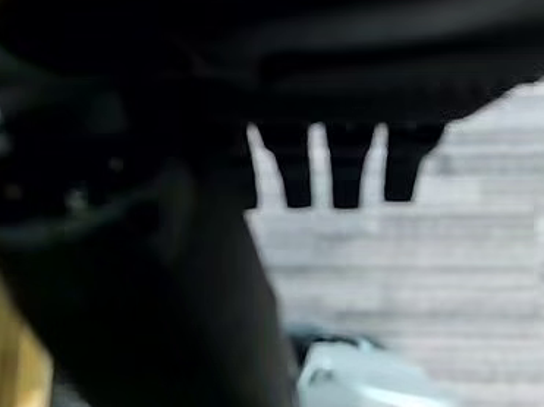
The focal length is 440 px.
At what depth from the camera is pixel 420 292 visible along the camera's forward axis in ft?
1.758

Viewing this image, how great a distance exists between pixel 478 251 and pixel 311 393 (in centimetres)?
37.0

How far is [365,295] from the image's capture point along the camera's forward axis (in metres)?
0.553

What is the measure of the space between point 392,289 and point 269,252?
17.1 cm

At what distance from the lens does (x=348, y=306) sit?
1.823 ft

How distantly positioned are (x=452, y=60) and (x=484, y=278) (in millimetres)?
539

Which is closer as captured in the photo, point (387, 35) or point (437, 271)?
point (387, 35)

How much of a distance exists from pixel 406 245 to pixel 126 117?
536 mm

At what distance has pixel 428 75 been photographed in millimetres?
54

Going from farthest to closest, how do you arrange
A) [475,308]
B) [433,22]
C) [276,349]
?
[475,308] → [276,349] → [433,22]

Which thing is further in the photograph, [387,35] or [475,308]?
[475,308]

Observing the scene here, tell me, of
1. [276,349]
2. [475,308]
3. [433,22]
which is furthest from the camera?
[475,308]

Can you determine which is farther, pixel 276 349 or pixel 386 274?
pixel 386 274

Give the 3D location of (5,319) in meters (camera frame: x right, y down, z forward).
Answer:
(-0.293, 0.131, 0.546)

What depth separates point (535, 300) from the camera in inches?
19.59

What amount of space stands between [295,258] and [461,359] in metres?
0.245

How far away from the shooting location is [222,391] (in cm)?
6.6

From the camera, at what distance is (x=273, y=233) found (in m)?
0.603

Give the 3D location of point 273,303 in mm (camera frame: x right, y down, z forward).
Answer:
(0, 17, 76)

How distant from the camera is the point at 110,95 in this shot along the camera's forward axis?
0.056 m

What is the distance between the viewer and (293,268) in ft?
1.920

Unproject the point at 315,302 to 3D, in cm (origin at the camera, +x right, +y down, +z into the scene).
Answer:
(5.8, 12.8, 56.8)

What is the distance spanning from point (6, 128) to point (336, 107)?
0.039 m
